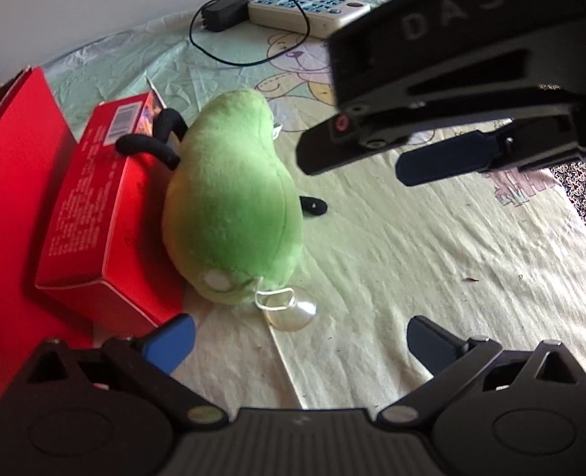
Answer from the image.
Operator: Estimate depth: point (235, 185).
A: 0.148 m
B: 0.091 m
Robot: A
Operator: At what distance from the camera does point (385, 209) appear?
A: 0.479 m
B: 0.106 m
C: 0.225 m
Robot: C
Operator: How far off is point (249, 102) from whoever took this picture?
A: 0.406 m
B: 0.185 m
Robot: B
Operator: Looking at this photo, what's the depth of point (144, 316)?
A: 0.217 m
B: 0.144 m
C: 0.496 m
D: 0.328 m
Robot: B
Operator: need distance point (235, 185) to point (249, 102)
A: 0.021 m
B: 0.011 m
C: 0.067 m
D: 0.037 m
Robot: C
